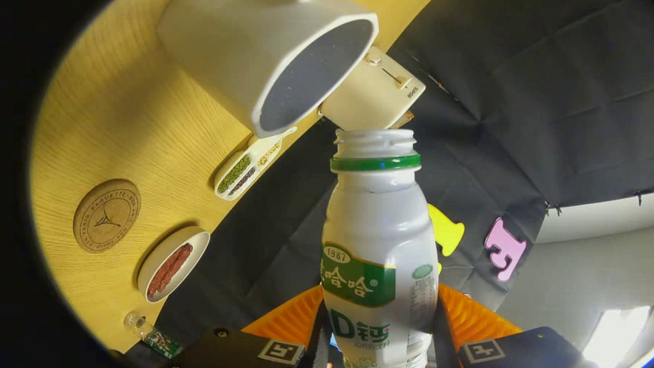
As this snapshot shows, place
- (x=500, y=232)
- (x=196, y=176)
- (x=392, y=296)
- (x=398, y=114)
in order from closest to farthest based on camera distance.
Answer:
(x=392, y=296) < (x=196, y=176) < (x=398, y=114) < (x=500, y=232)

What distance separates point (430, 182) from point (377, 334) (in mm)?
1021

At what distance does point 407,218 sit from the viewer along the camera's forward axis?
0.285 feet

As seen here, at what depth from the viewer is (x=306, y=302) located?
0.114 m

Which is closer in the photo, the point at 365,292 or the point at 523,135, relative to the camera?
the point at 365,292

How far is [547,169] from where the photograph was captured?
88.2 cm

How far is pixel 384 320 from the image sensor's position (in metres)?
0.086

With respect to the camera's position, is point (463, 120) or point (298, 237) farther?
point (463, 120)

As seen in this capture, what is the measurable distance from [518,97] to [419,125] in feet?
1.625

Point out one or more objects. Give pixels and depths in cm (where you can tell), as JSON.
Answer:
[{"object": "white cup", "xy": [269, 46]}, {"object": "white plastic bottle", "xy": [378, 261], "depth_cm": 8.3}, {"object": "cream box", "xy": [374, 94], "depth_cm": 48.9}, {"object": "yellow wooden table", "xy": [121, 113]}, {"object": "round cork coaster", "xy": [107, 216]}]

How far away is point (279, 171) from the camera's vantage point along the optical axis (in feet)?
2.783

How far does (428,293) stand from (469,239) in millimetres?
1129

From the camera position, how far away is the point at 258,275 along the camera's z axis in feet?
2.425

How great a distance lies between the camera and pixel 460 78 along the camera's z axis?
0.867 metres

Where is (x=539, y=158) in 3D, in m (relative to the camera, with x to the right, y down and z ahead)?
(1.057, -0.163, 0.871)

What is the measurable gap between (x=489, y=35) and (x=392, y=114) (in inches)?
25.00

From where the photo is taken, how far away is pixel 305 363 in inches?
2.54

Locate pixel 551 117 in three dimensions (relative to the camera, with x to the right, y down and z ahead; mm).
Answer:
(914, -347, 652)
